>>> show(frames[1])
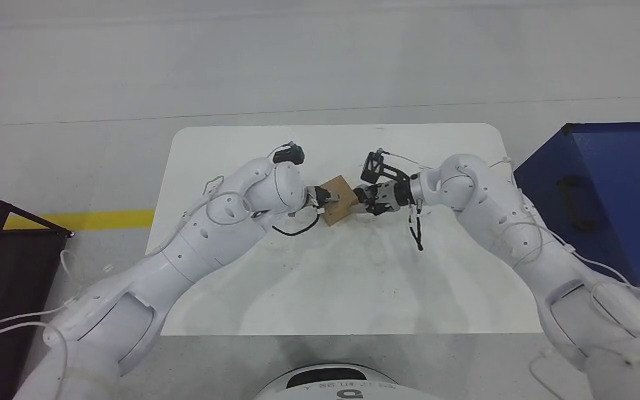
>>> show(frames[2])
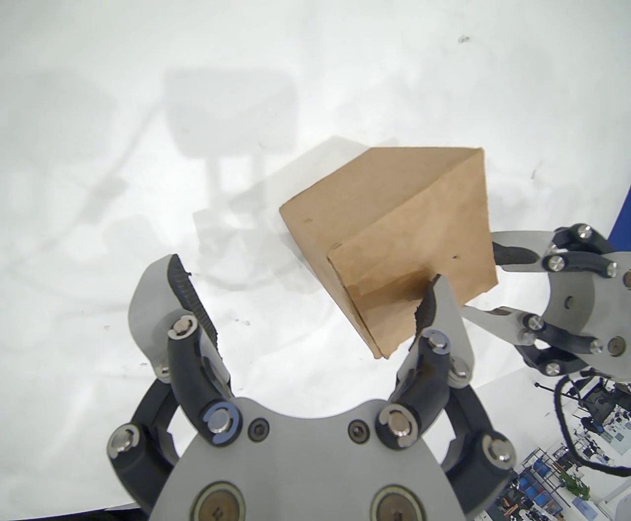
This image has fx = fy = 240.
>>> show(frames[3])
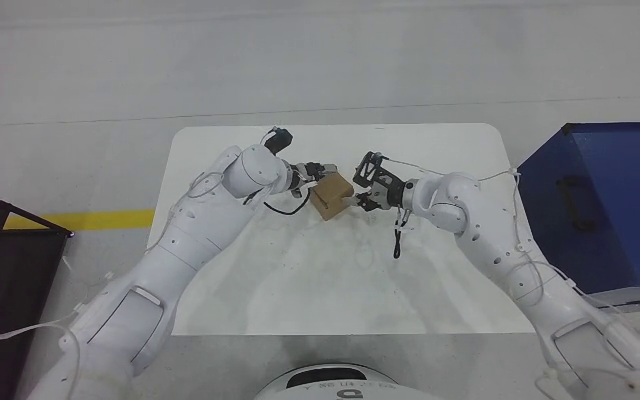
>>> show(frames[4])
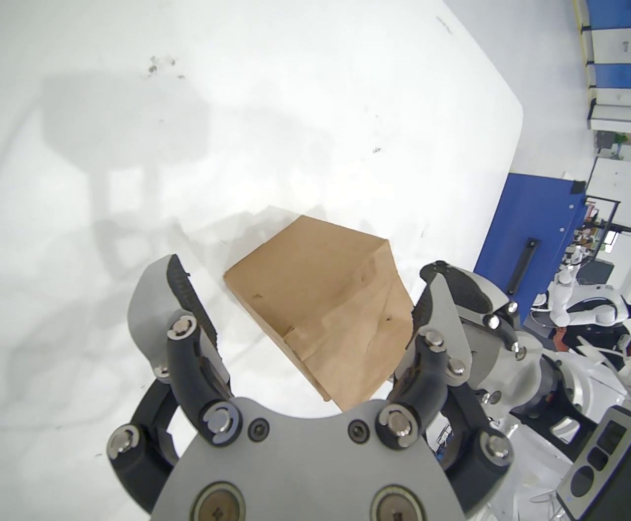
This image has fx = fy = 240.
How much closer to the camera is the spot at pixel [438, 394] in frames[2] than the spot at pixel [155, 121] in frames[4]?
5.0 centimeters
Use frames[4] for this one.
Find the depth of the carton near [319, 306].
11.8 centimeters
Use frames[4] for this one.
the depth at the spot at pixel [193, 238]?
14.8 centimeters
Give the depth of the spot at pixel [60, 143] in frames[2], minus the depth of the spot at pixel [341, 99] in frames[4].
-6.6 centimeters
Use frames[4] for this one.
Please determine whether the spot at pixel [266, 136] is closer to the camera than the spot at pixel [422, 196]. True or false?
true
